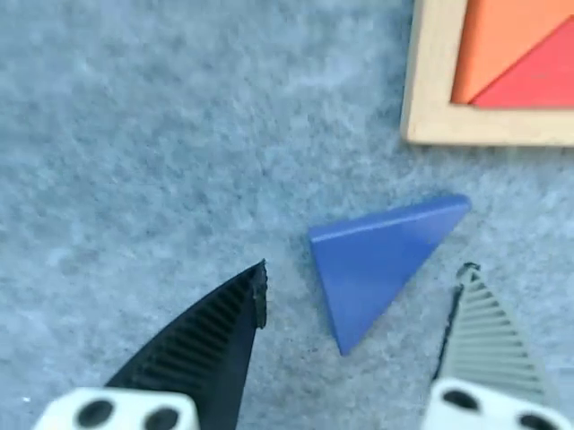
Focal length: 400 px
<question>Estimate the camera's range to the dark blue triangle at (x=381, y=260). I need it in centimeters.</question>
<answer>It's roughly 13.1 cm from the lens.</answer>
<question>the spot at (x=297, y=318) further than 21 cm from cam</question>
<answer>Nope</answer>
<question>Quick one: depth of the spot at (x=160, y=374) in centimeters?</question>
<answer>About 8.5 cm from the camera.</answer>
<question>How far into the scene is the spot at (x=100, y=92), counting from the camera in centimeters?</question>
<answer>That's 11.6 cm.</answer>
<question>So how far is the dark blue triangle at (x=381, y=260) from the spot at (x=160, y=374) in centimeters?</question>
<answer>Best guess: 7.5 cm.</answer>
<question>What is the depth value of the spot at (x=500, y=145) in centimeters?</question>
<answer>That's 11.2 cm.</answer>
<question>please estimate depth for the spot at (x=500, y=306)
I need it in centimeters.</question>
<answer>It's roughly 10.2 cm from the lens.</answer>
